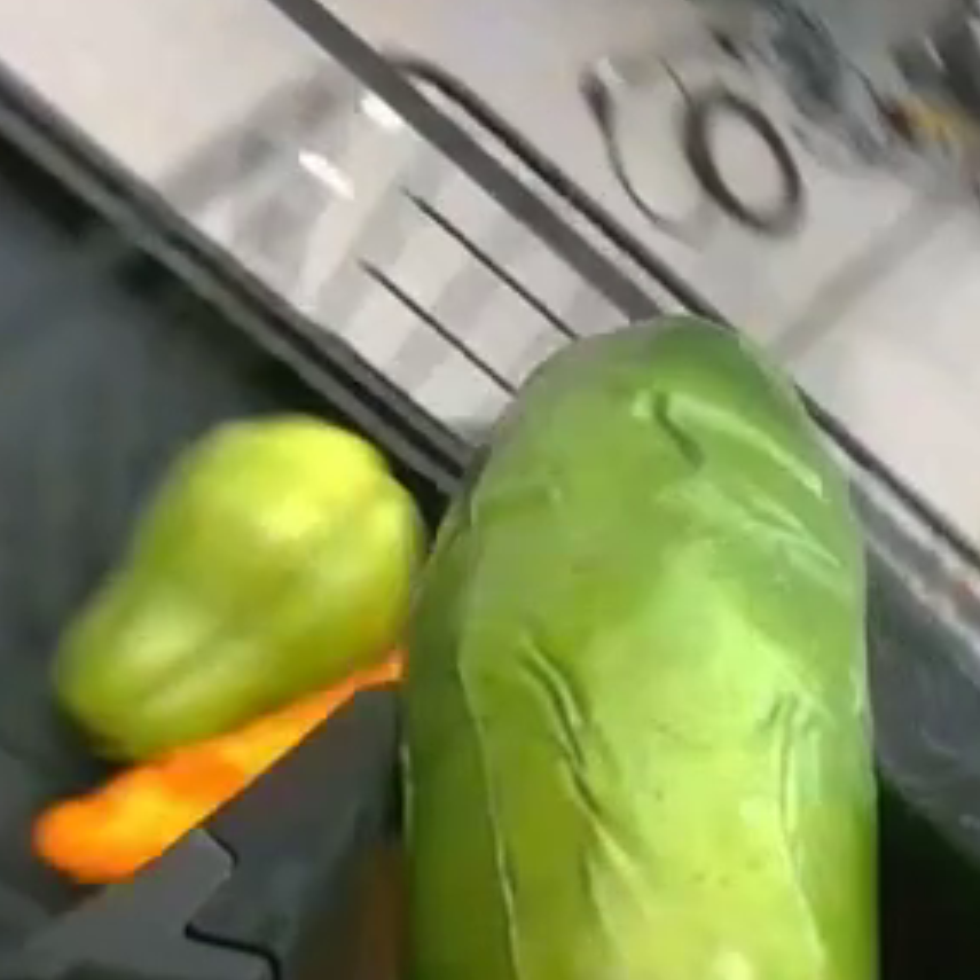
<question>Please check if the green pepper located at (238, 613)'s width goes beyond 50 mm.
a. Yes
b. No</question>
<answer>a. Yes</answer>
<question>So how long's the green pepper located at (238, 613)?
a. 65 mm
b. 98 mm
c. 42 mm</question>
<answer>b. 98 mm</answer>
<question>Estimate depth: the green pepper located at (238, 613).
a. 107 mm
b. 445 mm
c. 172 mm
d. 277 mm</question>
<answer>d. 277 mm</answer>
